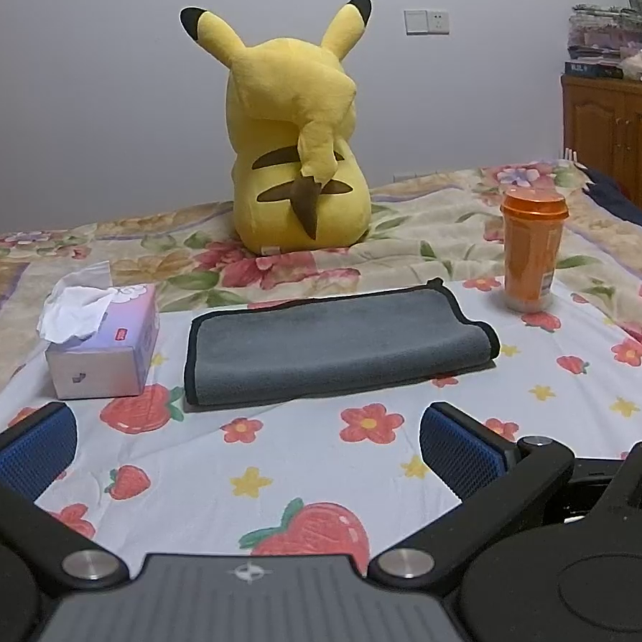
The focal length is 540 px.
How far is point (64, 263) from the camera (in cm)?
92.5
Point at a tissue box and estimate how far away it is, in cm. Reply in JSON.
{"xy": [109, 362], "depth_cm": 48.8}
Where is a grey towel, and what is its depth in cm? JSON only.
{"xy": [400, 336], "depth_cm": 53.3}
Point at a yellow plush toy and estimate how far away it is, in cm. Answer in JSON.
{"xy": [301, 187], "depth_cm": 81.1}
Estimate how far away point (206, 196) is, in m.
1.875
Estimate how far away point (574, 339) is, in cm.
50.1
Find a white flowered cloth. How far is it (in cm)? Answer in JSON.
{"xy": [301, 475], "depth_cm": 38.0}
